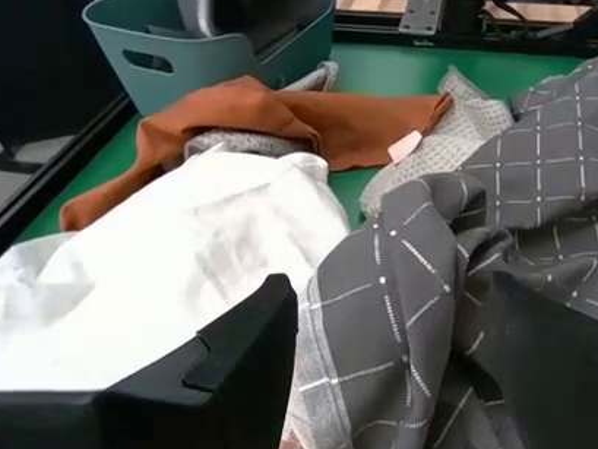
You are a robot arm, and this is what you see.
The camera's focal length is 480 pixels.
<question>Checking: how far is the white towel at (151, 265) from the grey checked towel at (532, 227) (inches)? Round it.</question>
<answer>10 inches</answer>
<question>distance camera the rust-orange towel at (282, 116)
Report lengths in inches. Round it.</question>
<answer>15 inches</answer>
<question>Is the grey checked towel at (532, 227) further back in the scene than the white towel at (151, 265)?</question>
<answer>yep</answer>
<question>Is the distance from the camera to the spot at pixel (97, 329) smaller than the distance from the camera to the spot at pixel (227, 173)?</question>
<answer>yep</answer>
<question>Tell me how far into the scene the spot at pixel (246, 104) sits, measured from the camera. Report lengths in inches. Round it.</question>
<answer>15 inches</answer>
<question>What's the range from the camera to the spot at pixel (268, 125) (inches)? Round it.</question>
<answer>15 inches</answer>
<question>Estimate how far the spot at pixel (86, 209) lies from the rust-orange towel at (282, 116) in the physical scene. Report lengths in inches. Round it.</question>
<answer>7 inches</answer>
